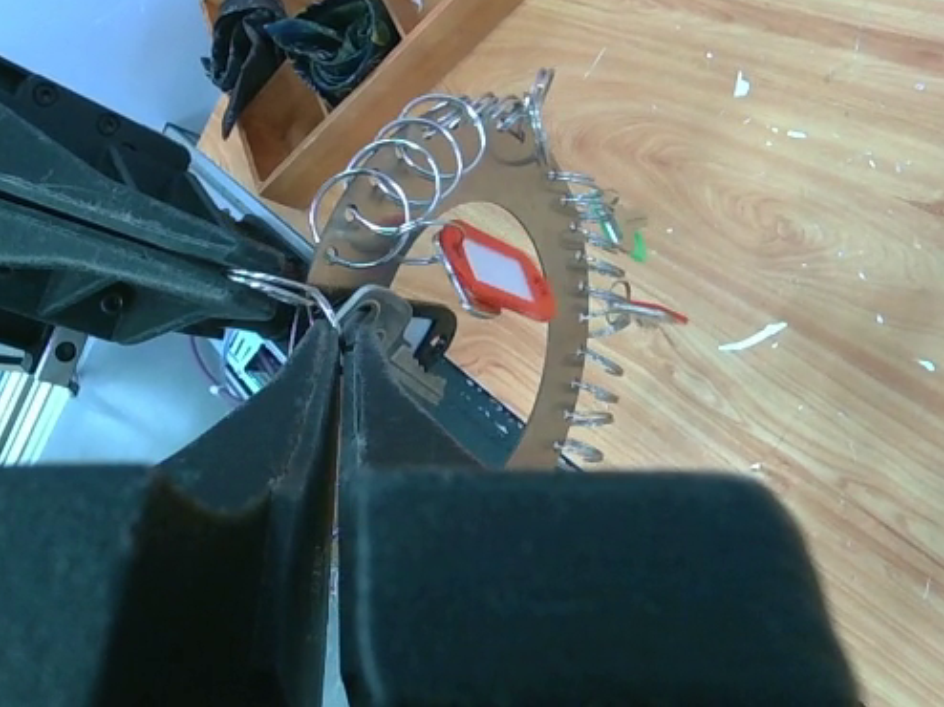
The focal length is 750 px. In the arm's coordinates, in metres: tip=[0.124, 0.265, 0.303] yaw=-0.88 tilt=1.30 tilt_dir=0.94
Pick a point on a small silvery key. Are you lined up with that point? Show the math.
Small silvery key: at (379, 304)
Spot straight below the gripper: (766, 439)
Gap right in the image ≈ -0.002 m
Gap up in the image ≈ 0.011 m
Image right, in the arm's axes = (cos(yaw), sin(yaw)) = (cos(-0.88), sin(-0.88)) = (0.637, -0.771)
Image up, in the arm's axes = (-sin(yaw), cos(yaw)) = (0.771, 0.637)
Move = gap right × image right + gap up × image up = -0.002 × (0.637, -0.771) + 0.011 × (0.771, 0.637) = (0.007, 0.009) m
New position = tip + move = (0.124, 0.265) + (0.007, 0.009) = (0.131, 0.274) m
Distance to move = √(0.007² + 0.009²) = 0.011 m
Lined up (within 0.02 m)? 0.011 < 0.02, so yes
